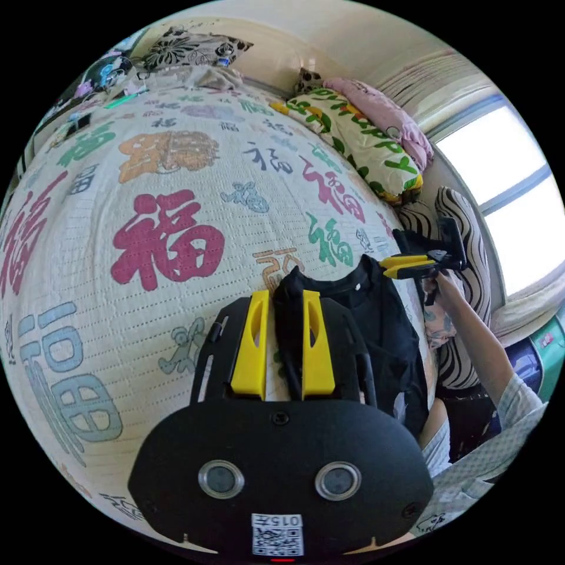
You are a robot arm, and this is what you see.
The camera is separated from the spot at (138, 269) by 11.6 centimeters.
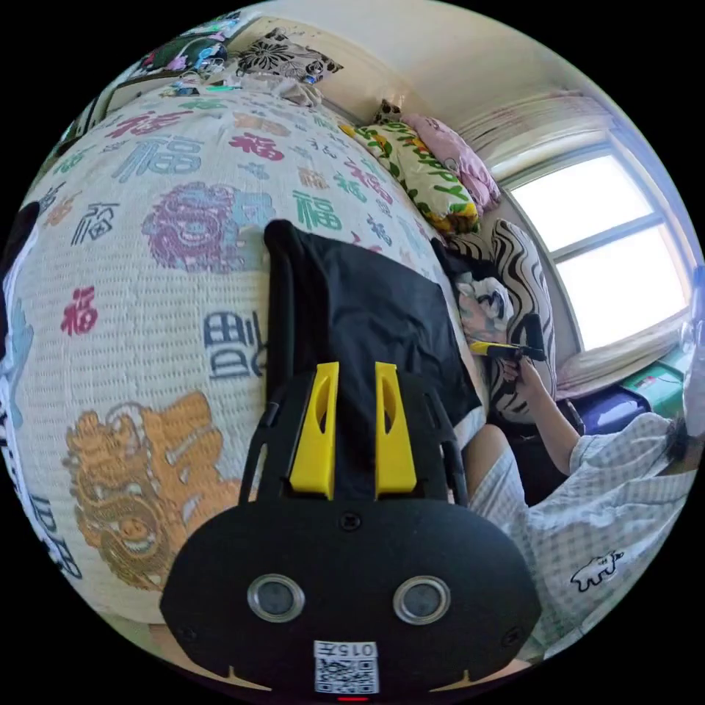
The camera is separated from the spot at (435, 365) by 40.0 centimeters.
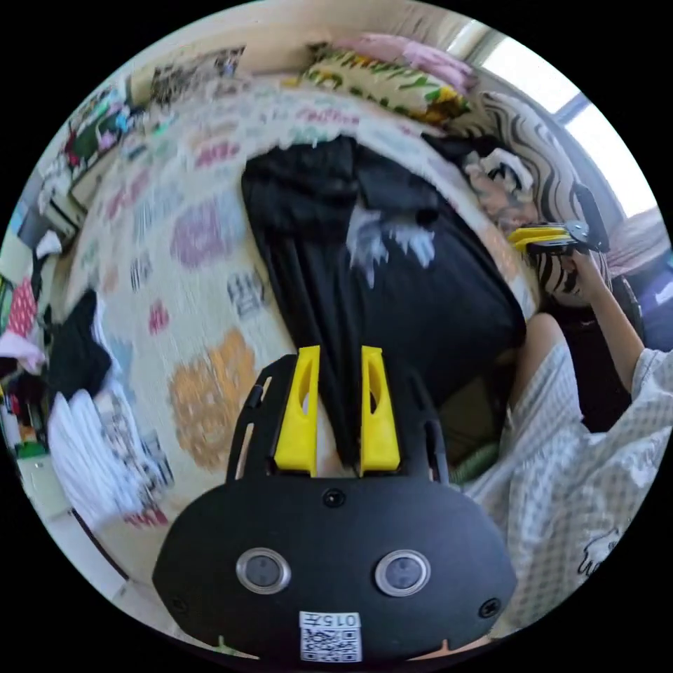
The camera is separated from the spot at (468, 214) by 38.4 centimeters.
